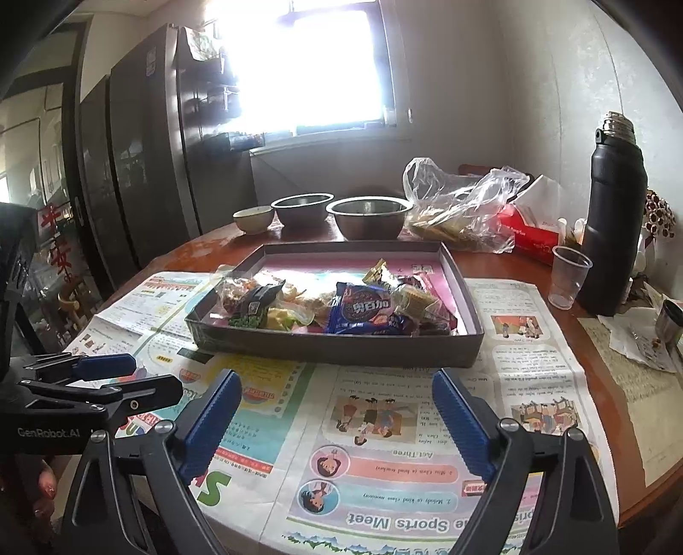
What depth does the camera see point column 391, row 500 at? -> 12.8 centimetres
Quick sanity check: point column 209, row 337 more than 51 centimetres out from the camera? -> No
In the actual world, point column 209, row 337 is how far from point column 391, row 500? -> 22.7 centimetres
